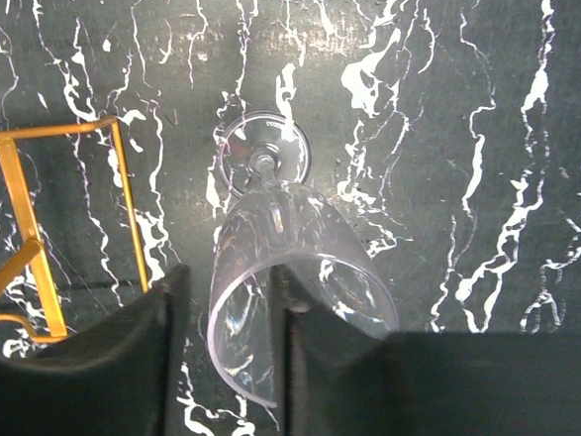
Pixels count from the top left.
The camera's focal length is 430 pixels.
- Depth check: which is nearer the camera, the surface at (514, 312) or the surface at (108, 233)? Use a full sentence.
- Checking the surface at (514, 312) against the surface at (108, 233), the one with less depth is the surface at (108, 233).
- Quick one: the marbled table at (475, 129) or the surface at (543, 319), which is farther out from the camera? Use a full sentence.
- Of the surface at (543, 319) and the marbled table at (475, 129), the one farther from the camera is the surface at (543, 319).
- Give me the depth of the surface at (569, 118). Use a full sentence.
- The surface at (569, 118) is at a depth of 33.0 centimetres.
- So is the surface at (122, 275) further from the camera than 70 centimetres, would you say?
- nope
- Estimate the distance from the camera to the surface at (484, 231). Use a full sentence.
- The range from the camera to the surface at (484, 231) is 35.6 centimetres.
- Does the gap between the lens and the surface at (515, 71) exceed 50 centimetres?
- nope
